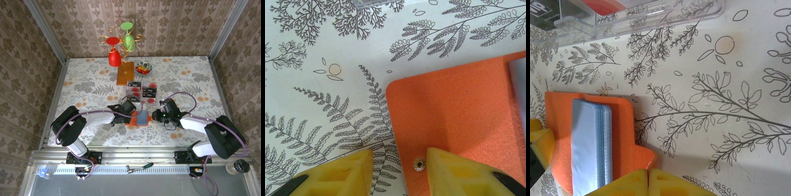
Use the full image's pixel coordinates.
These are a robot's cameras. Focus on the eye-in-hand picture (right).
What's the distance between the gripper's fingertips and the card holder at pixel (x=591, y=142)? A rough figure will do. 0.05 m in a straight line.
